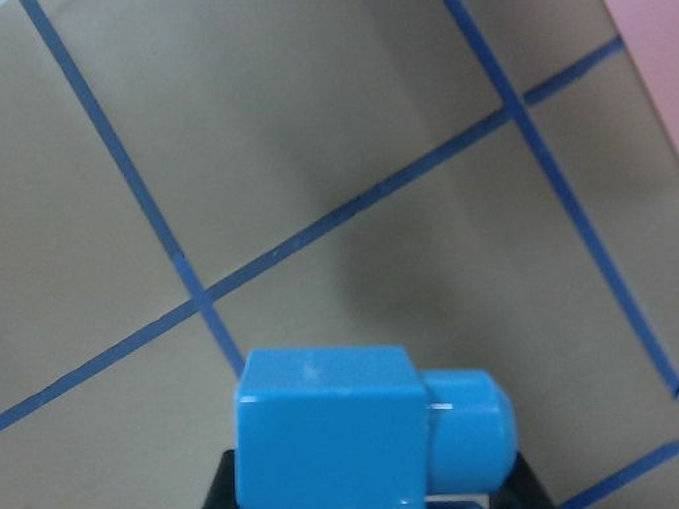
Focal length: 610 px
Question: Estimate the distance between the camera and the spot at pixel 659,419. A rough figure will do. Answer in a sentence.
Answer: Along the camera's viewing axis, the spot at pixel 659,419 is 402 mm out.

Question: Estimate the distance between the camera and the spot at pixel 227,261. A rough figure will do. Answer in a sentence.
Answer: Along the camera's viewing axis, the spot at pixel 227,261 is 410 mm out.

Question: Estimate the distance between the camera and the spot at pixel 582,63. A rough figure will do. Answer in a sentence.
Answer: Along the camera's viewing axis, the spot at pixel 582,63 is 400 mm out.

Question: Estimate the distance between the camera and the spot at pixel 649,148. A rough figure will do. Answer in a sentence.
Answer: Along the camera's viewing axis, the spot at pixel 649,148 is 400 mm out.

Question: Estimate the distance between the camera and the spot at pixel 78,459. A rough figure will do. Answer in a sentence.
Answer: Along the camera's viewing axis, the spot at pixel 78,459 is 414 mm out.

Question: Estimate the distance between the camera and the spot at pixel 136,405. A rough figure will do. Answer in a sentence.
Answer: Along the camera's viewing axis, the spot at pixel 136,405 is 413 mm out.

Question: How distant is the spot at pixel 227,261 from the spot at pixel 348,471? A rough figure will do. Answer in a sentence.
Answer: From the spot at pixel 348,471 to the spot at pixel 227,261 it is 303 mm.

